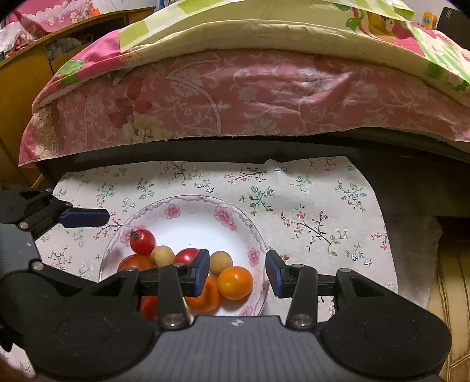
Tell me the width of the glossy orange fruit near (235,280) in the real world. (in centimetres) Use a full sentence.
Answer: The physical width of the glossy orange fruit near (235,280) comes out to 3.1 cm.
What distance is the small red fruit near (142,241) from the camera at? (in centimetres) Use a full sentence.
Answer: The small red fruit near (142,241) sits 21.4 cm from the camera.
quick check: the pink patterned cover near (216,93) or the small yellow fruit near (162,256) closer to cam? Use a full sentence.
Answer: Weighing the pink patterned cover near (216,93) against the small yellow fruit near (162,256) for camera distance, the nearer is the small yellow fruit.
